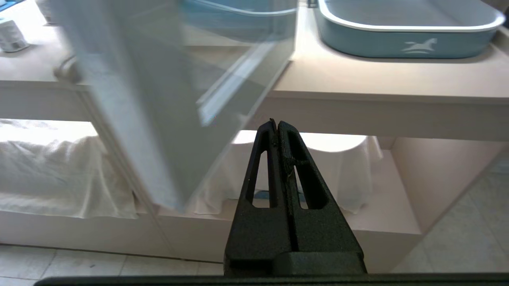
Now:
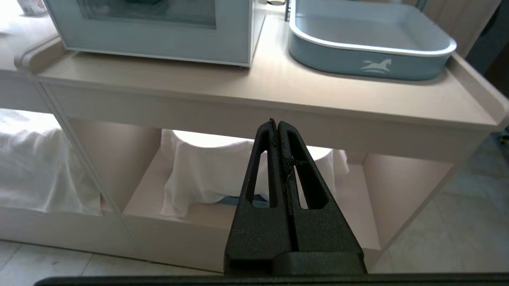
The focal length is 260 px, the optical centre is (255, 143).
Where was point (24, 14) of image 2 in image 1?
[47, 23]
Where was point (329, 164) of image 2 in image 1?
[364, 151]
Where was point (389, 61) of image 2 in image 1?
[433, 40]
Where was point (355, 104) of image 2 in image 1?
[403, 88]
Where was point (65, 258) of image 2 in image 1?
[101, 261]
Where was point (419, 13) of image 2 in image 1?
out of view
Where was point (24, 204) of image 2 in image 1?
[61, 212]
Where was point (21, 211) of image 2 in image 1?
[59, 218]
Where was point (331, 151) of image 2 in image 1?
[365, 137]
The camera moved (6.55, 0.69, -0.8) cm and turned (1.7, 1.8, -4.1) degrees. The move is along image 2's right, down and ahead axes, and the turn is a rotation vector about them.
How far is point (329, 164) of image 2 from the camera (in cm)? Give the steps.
Match in image 1: (364, 151)
Lens distortion: small
With the camera's turn undone = (364, 151) rotated by (-1.7, -1.8, 4.1) degrees = (354, 166)
Parallax in x = 354 - 329 = 25 px
Pixels from centre = 354 - 255 = 99 px
Depth = (focal length * move right - pixels from centre * move ahead) / parallax = (260 * 6.55 - 99 * (-0.8)) / 25 = (1703 - (-79.2)) / 25 = 1782.2 / 25 = 71.3 cm
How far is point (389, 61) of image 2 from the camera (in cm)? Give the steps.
Match in image 1: (433, 40)
Lens distortion: small
With the camera's turn undone = (433, 40) rotated by (-1.7, -1.8, 4.1) degrees = (426, 63)
Parallax in x = 426 - 389 = 37 px
Pixels from centre = 426 - 255 = 171 px
Depth = (focal length * move right - pixels from centre * move ahead) / parallax = (260 * 6.55 - 171 * (-0.8)) / 37 = (1703 - (-136.8)) / 37 = 1839.8 / 37 = 49.7 cm
